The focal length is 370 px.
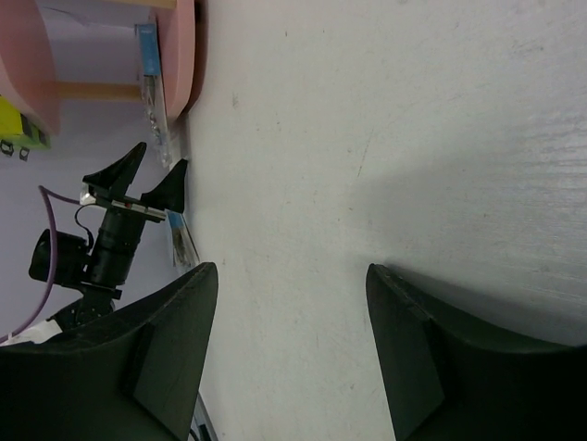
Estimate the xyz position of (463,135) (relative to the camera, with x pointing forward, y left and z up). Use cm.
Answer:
(10.8, -5.0, 2.5)

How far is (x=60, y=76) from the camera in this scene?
0.67 meters

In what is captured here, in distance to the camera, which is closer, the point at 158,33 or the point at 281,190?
the point at 281,190

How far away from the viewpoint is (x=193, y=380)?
117 mm

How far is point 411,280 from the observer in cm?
13.4

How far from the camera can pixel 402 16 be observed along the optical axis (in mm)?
125

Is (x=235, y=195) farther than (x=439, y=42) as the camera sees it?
Yes

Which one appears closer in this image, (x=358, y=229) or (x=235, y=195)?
(x=358, y=229)

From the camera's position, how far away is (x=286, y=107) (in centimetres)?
21.6

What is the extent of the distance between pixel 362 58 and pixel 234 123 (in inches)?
7.20

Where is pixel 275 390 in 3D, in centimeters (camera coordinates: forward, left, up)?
(28.0, 1.4, -13.1)

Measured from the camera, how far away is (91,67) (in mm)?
693

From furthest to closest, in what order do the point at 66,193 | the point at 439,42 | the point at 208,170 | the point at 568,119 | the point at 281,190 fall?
the point at 66,193 > the point at 208,170 > the point at 281,190 > the point at 439,42 > the point at 568,119

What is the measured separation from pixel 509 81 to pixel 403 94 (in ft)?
0.13

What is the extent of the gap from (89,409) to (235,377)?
1.195 ft

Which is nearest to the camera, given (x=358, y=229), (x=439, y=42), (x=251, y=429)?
(x=439, y=42)

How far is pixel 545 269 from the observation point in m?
0.09

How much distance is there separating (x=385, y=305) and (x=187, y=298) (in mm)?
62

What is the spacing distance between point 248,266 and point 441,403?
0.25 m

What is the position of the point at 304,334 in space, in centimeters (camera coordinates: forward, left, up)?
(22.4, -0.7, -7.0)

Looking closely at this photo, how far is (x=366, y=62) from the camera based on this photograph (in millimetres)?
145

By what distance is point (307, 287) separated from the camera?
0.697 ft

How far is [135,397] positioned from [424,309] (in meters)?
0.07
